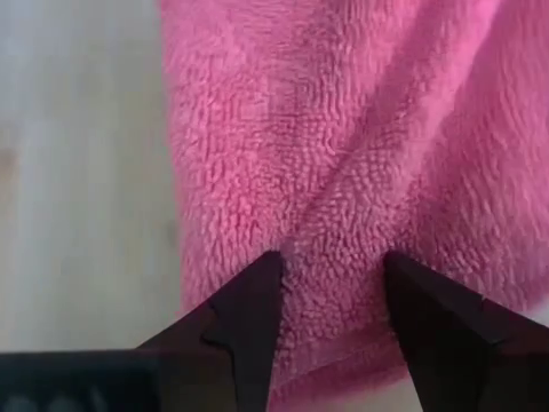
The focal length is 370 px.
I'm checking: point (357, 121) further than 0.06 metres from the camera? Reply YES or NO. YES
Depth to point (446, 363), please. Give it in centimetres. Around 6.9 centimetres
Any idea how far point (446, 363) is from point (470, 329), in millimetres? Around 12 millimetres
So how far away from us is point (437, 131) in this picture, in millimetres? Around 110 millimetres
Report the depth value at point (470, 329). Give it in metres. Around 0.062 metres
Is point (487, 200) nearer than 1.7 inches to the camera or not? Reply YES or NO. NO
